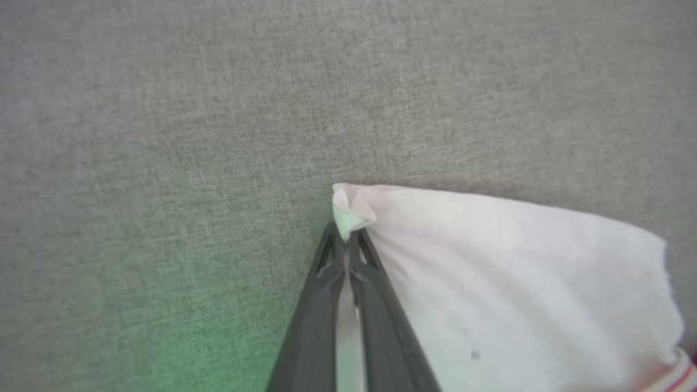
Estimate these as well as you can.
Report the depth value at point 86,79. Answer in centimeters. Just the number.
9.0

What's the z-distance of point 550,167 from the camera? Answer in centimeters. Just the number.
11.5

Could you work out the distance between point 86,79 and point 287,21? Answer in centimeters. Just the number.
7.4

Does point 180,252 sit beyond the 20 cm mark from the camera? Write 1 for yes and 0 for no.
0

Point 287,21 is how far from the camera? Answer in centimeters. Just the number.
9.8

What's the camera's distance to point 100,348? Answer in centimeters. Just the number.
9.4

